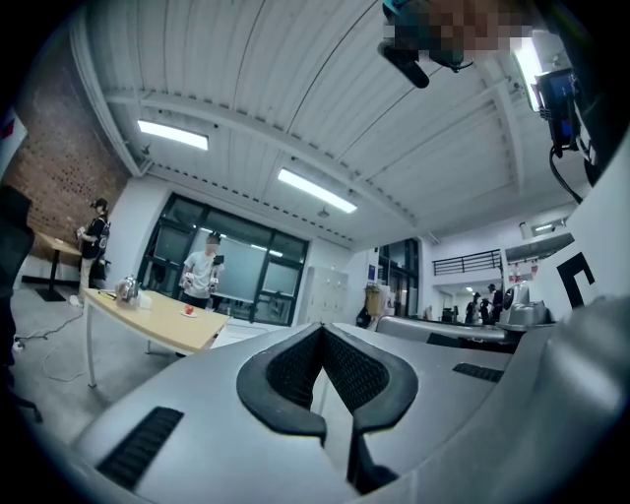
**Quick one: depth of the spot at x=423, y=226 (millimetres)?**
2375 mm

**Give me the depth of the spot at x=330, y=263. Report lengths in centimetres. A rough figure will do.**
374 cm

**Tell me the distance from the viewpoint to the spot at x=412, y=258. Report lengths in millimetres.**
6423 mm

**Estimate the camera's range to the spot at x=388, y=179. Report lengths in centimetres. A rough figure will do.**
189 cm

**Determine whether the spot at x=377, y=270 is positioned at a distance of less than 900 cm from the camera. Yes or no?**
Yes

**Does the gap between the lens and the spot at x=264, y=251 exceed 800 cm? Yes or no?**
No

